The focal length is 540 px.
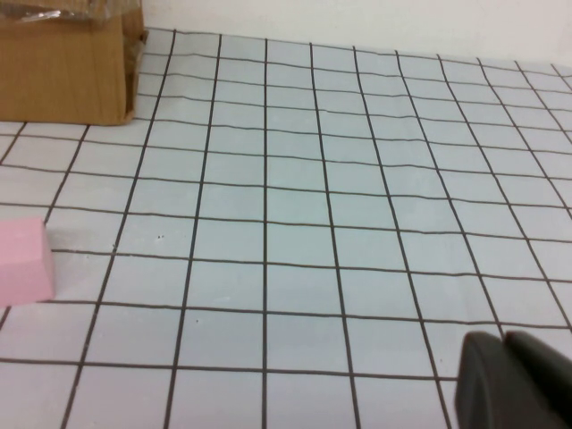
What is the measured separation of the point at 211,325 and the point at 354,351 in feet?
0.279

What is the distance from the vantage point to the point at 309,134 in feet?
1.565

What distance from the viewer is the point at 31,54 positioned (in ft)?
1.290

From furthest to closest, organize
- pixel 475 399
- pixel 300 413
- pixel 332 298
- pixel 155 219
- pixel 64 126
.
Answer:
pixel 64 126
pixel 155 219
pixel 332 298
pixel 300 413
pixel 475 399

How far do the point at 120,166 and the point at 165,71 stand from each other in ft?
0.494

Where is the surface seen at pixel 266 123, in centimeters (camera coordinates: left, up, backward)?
(1.6, 9.2, -48.1)

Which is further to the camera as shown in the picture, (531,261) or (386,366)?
(531,261)

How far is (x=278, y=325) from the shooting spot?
1.061 feet

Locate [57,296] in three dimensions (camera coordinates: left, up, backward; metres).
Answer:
(0.133, -0.041, -0.321)

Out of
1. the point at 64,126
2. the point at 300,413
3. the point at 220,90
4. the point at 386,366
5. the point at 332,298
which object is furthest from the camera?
the point at 220,90

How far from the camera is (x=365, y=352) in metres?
0.317

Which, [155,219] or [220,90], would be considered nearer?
[155,219]

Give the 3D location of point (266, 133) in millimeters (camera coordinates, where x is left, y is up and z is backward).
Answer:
(15, 81, -470)

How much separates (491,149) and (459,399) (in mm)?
419

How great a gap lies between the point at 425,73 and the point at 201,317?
39.8 cm

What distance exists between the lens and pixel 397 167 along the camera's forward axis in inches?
17.93

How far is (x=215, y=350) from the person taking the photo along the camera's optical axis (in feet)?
1.005

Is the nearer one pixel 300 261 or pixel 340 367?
pixel 340 367

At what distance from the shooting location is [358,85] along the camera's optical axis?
552 millimetres

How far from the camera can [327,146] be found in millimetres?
466

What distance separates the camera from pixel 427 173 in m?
0.454

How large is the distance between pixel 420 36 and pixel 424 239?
0.310 m

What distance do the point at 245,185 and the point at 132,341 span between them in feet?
0.511
